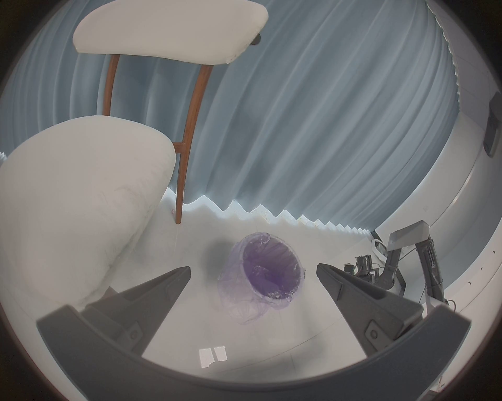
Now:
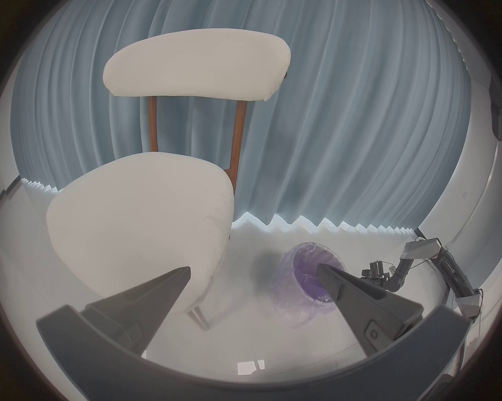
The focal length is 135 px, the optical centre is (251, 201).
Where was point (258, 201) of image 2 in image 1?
[215, 184]
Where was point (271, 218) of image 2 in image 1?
[228, 204]
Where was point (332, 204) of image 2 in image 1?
[293, 197]
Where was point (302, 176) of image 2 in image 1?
[266, 163]
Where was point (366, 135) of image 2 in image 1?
[338, 133]
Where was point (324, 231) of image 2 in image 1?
[283, 223]
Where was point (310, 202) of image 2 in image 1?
[271, 192]
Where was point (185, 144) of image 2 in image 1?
[142, 113]
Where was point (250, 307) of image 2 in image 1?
[198, 298]
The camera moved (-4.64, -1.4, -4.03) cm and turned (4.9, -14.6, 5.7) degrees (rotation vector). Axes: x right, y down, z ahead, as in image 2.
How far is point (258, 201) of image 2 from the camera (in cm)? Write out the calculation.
Same point in image 1: (215, 184)
Lens distortion: small
Without the rotation = (215, 184) rotated by (-4.9, 14.6, -5.7) degrees = (249, 198)
Shift in x = 249 - 258 = -9 px, too small to triangulate
Depth ~ 76.0 cm
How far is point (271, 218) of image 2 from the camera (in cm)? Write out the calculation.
Same point in image 1: (228, 204)
Lens distortion: small
Without the rotation = (228, 204) rotated by (-4.9, 14.6, -5.7) degrees = (264, 216)
Shift in x = 264 - 271 = -7 px, too small to triangulate
Depth ~ 77.4 cm
